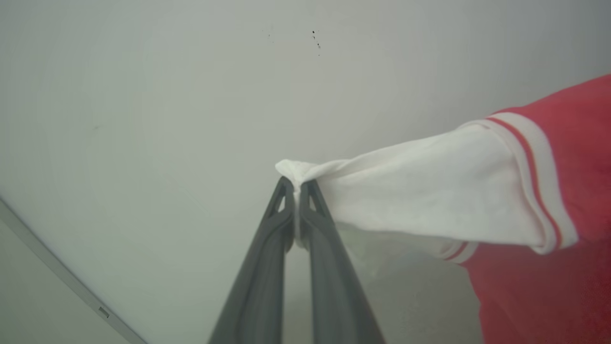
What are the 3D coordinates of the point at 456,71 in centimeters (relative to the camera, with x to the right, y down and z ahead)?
(33.8, -20.5, 50.9)

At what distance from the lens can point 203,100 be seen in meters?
0.49

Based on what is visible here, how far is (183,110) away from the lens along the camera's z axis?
497 millimetres

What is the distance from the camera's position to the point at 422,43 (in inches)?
19.24

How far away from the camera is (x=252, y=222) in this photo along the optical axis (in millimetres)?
581

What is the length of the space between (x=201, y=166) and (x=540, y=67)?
0.82m

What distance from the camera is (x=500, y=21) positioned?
1.587 ft

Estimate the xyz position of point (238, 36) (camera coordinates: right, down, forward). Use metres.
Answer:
(-0.129, -0.255, 0.463)

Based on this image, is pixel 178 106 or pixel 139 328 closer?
pixel 178 106

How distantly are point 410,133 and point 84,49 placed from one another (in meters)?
0.71

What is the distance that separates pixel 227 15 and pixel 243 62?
91mm

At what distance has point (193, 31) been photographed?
0.46 meters

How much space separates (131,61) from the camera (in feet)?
1.51

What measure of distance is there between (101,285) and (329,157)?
70.4 centimetres

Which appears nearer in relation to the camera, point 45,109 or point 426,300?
point 426,300

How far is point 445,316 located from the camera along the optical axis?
1.242 feet

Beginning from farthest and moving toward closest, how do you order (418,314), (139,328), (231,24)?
(139,328)
(231,24)
(418,314)

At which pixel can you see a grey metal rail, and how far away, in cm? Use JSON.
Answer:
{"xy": [68, 278], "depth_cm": 55.1}
